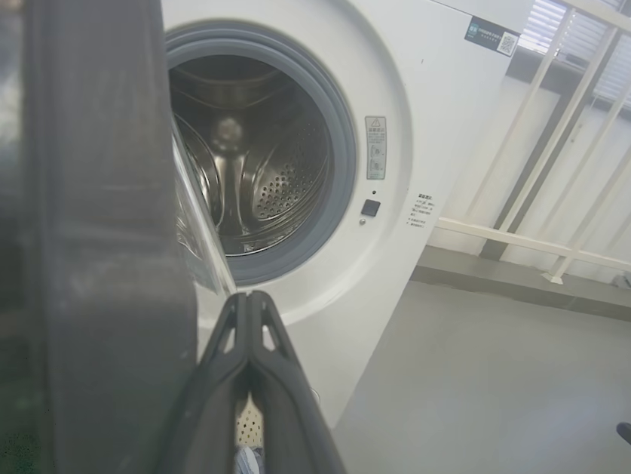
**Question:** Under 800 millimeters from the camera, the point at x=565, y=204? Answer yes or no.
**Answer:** no

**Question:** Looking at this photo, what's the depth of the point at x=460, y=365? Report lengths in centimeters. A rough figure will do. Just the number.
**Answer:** 97

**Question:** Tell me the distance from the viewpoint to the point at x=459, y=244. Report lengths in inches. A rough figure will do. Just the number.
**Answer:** 54

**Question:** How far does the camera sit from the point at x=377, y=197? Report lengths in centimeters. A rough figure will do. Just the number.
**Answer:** 49

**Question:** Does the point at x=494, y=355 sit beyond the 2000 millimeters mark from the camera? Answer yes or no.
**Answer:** no

